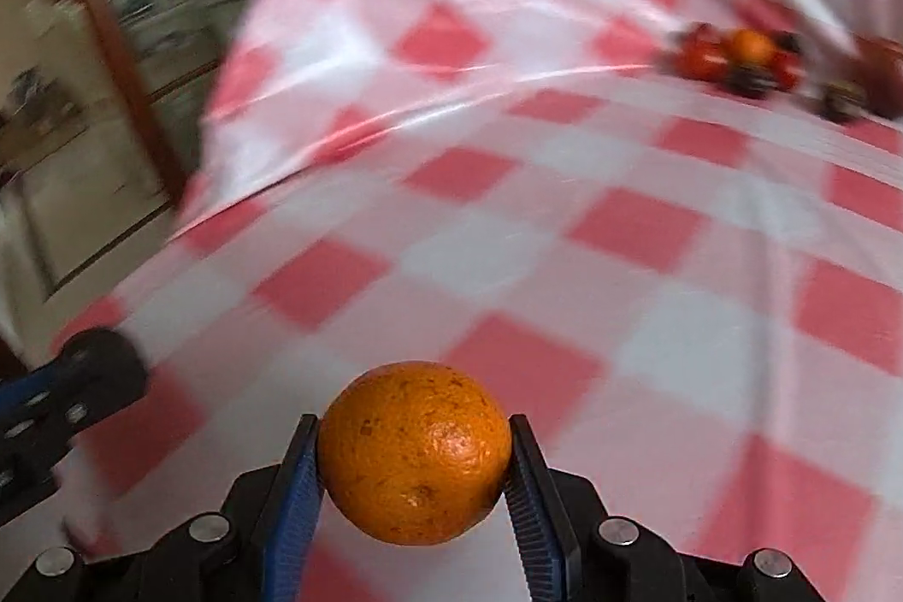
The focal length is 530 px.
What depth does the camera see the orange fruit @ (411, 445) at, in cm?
9.8 centimetres.

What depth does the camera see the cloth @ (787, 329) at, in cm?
17.1 centimetres.

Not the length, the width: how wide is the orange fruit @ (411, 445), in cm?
3.9 centimetres.

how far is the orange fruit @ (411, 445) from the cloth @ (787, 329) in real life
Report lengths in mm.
167 millimetres.

